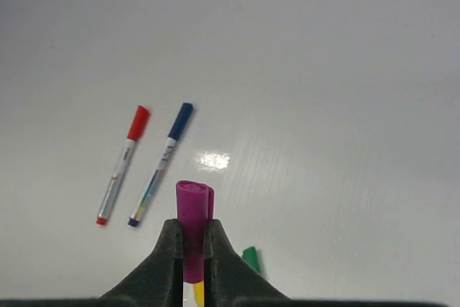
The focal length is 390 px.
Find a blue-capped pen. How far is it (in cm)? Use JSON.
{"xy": [185, 112], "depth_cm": 41.0}
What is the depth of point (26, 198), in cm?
50.1
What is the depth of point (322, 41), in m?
0.368
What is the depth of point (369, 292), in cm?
28.3
